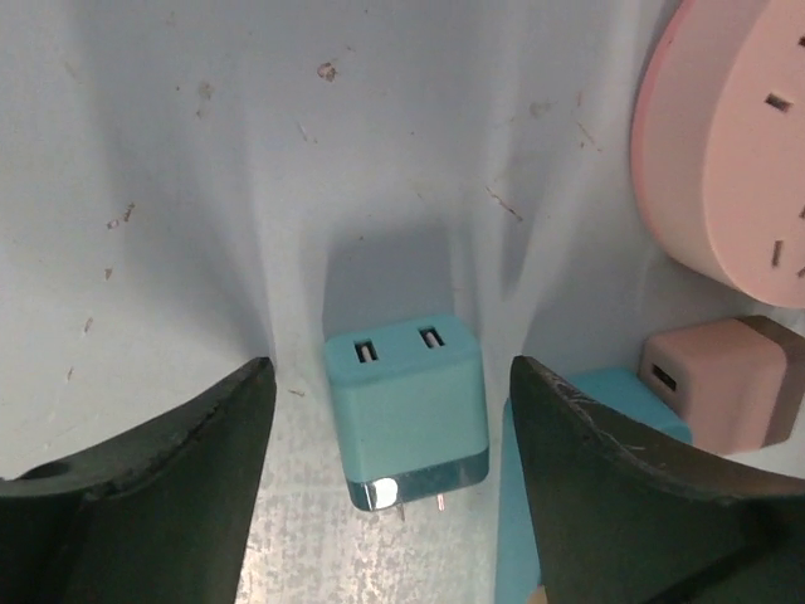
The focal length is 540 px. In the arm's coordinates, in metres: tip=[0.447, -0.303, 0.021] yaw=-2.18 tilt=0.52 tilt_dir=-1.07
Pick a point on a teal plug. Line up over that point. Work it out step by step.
Teal plug: at (405, 376)
Spot straight below the gripper: (391, 367)
Error right in the picture ≈ 0.000 m
Error up in the picture ≈ 0.005 m
Picture right, in the arm's axes = (cos(yaw), sin(yaw)) = (cos(-2.18), sin(-2.18)) = (-0.572, -0.820)
Picture up, in the arm's axes = (-sin(yaw), cos(yaw)) = (0.820, -0.572)
Move = error right × picture right + error up × picture up = 0.000 × (-0.572, -0.820) + 0.005 × (0.820, -0.572) = (0.004, -0.003) m
New position = tip + move = (0.447, -0.303) + (0.004, -0.003) = (0.451, -0.306) m
Distance to move = √(0.004² + (-0.003)²) = 0.005 m
Lined up already (within 0.02 m)? 0.005 < 0.02, so yes
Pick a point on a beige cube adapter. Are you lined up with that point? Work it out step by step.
Beige cube adapter: at (727, 368)
Spot straight below the gripper: (391, 367)
Error right in the picture ≈ 0.104 m
Error up in the picture ≈ -0.009 m
Picture right, in the arm's axes = (cos(yaw), sin(yaw)) = (cos(-2.18), sin(-2.18)) = (-0.572, -0.820)
Picture up, in the arm's axes = (-sin(yaw), cos(yaw)) = (0.820, -0.572)
Move = error right × picture right + error up × picture up = 0.104 × (-0.572, -0.820) + (-0.009) × (0.820, -0.572) = (-0.067, -0.080) m
New position = tip + move = (0.447, -0.303) + (-0.067, -0.080) = (0.380, -0.383) m
Distance to move = √((-0.067)² + (-0.080)²) = 0.104 m
Lined up (within 0.02 m)? 0.104 ≥ 0.02, so no
